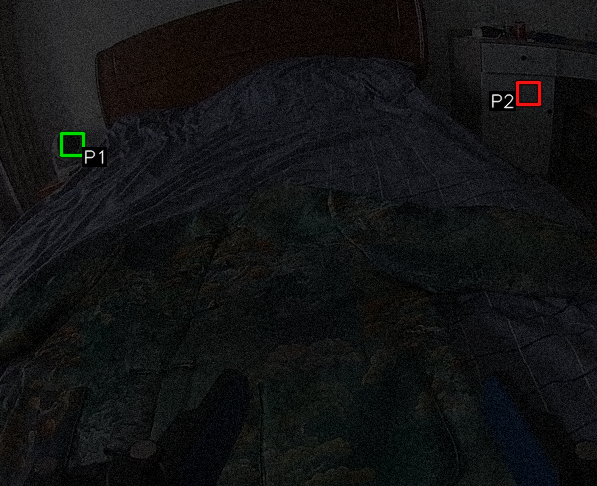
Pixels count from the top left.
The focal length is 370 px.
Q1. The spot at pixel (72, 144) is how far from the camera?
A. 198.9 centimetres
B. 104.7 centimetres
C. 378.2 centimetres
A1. A

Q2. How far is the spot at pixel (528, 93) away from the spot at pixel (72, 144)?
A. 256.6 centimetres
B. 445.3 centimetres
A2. A

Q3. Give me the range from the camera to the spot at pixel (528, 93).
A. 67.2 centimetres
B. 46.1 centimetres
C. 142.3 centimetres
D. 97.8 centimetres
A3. C

